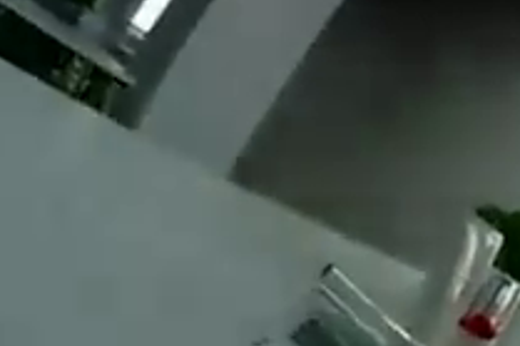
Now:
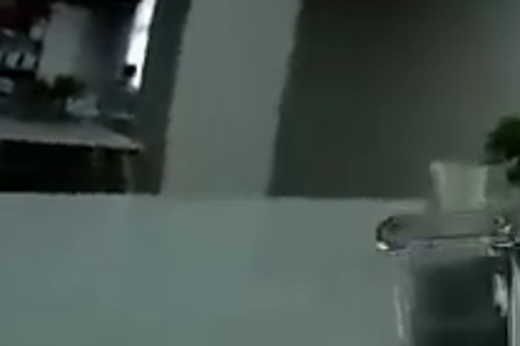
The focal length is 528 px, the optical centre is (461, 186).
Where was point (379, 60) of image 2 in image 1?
[378, 103]
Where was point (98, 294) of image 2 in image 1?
[63, 200]
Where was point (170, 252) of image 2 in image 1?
[139, 193]
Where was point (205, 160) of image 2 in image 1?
[182, 124]
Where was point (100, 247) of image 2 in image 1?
[76, 157]
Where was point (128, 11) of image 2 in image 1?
out of view
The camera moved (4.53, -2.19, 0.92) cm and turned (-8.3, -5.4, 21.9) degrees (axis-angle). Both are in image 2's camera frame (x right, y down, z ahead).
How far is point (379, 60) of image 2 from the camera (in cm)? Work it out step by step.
Same point in image 1: (378, 103)
Lens distortion: small
Without the rotation = (378, 103) rotated by (8.3, 5.4, -21.9) degrees = (386, 54)
Shift in x = 386 − 379 = 7 px, too small to triangulate
Depth ≈ 331.8 cm
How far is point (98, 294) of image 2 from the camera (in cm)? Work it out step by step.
Same point in image 1: (63, 200)
Lens distortion: too large to triangulate
Depth ≈ 43.3 cm
